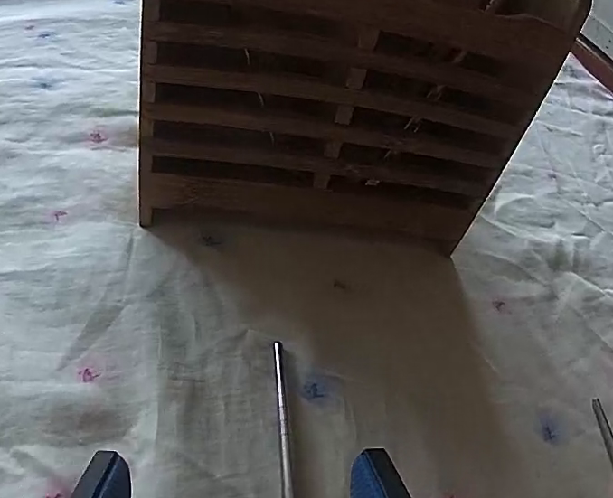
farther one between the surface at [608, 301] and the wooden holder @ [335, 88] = the surface at [608, 301]
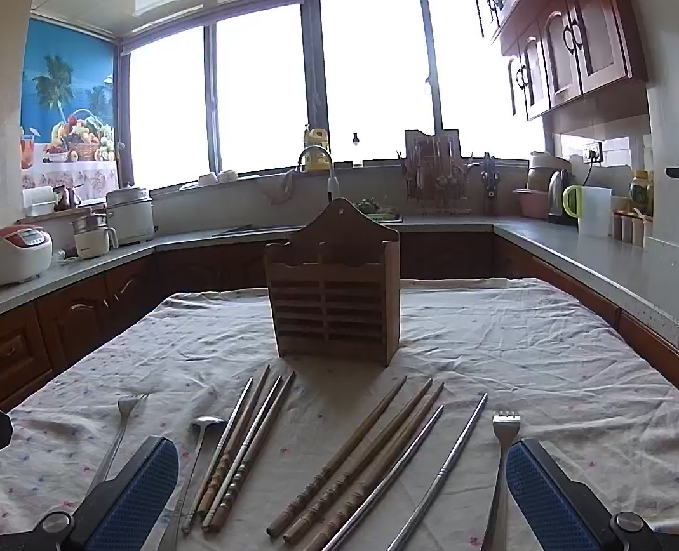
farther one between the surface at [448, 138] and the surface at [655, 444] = the surface at [448, 138]
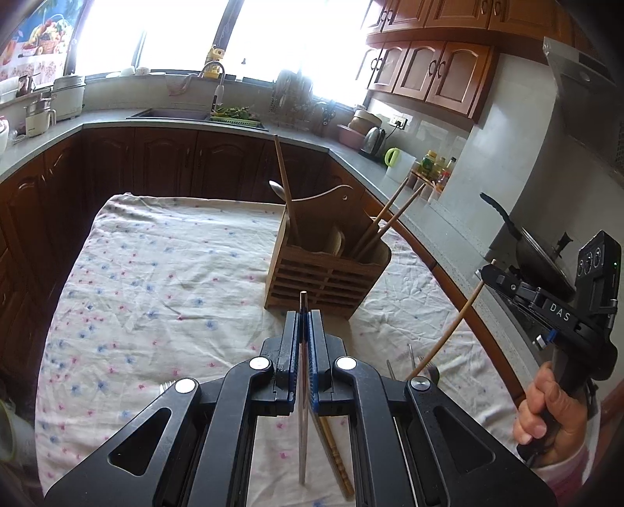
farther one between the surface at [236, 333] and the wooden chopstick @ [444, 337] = the surface at [236, 333]
